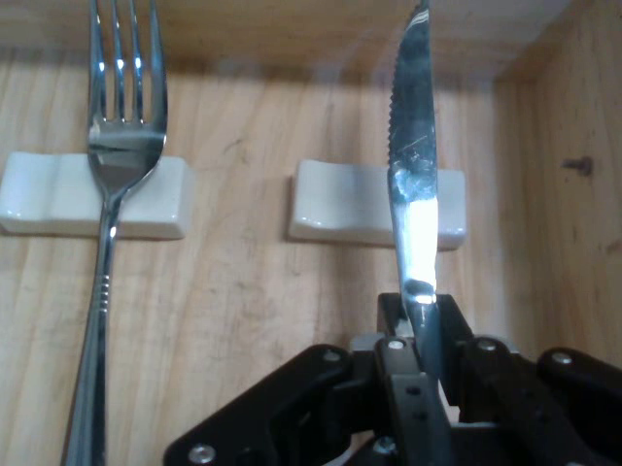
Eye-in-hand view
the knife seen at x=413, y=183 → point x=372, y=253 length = 8.2 cm
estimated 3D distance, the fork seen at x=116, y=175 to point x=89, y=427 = 9.9 cm
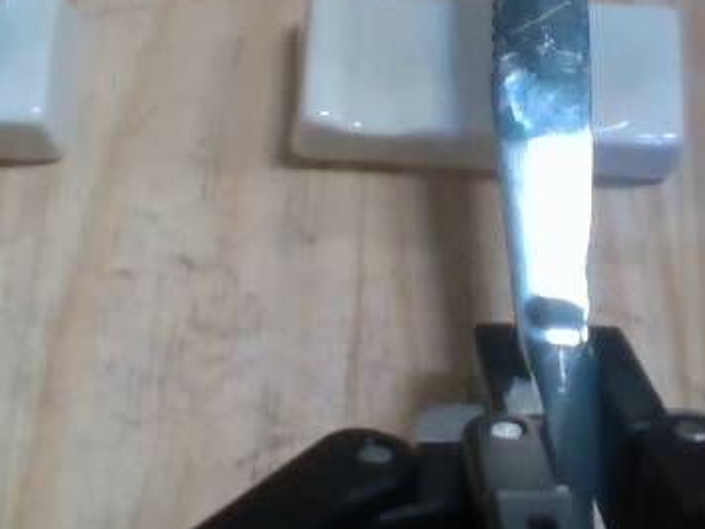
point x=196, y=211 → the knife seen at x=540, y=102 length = 7.9 cm
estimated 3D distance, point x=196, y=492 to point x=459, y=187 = 7.7 cm
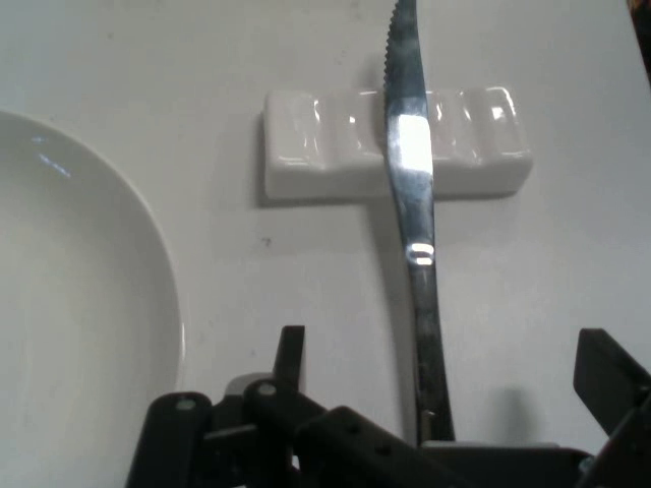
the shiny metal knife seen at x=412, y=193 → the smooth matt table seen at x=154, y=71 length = 12.6 cm
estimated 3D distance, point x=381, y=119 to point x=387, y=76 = 1.6 cm
